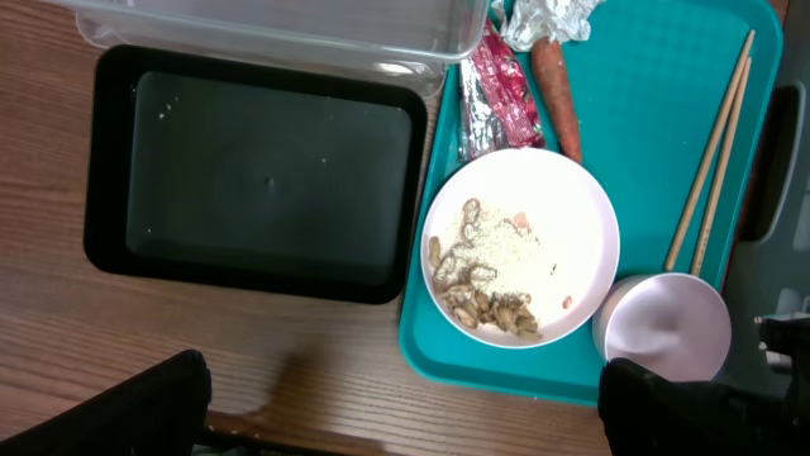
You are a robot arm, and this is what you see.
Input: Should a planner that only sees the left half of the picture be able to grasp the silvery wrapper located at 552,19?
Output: no
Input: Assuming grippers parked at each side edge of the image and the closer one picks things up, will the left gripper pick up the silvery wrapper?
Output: no
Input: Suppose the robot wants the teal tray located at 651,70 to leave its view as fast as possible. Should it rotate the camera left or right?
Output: left
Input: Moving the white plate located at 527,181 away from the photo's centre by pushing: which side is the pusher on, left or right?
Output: left
